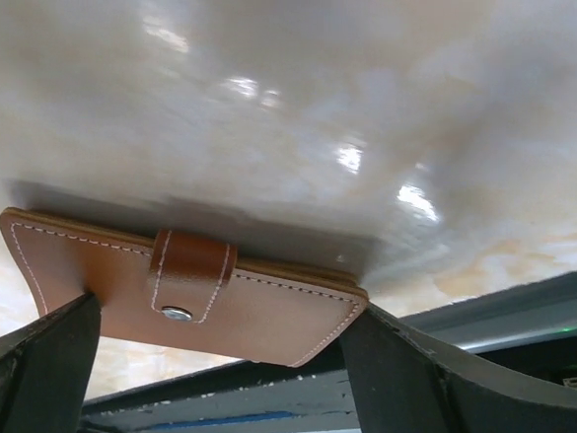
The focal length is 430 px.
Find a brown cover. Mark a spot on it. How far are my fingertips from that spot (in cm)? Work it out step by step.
Where the fingertips would meet: at (218, 298), depth ≈ 14.9 cm
Brown cover: at (271, 310), depth ≈ 13.4 cm
Ahead = object depth - fingertip depth = 13.4 - 14.9 = -1.5 cm
Right of the fingertips ≈ 1.7 cm
Down from the fingertips ≈ 0.2 cm
Total distance = √(ahead² + right² + down²) = √((-1.5)² + 1.7² + 0.2²) = 2.3 cm
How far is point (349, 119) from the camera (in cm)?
8.1
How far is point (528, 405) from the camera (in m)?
0.06
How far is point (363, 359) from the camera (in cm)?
11.9
